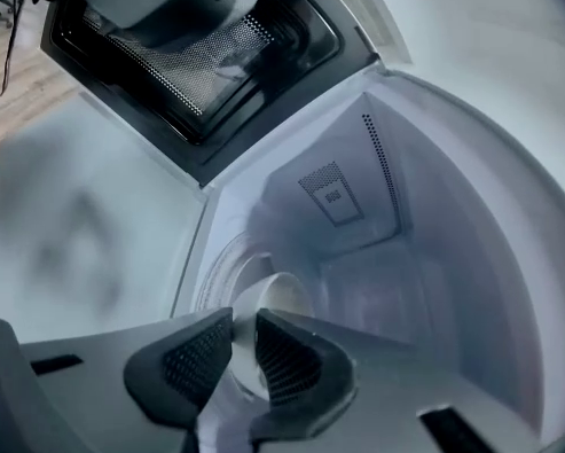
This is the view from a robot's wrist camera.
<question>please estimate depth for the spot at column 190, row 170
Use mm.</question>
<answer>195 millimeters.</answer>
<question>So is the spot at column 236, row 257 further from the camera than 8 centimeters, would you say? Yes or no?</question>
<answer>Yes.</answer>
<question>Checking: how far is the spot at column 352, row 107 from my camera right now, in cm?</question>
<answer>12.8 centimeters.</answer>
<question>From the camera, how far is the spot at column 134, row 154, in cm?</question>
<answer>15.5 centimeters.</answer>
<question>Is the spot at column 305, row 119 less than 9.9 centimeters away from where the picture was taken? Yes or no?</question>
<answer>No.</answer>
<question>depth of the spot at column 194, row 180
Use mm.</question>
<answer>206 millimeters.</answer>
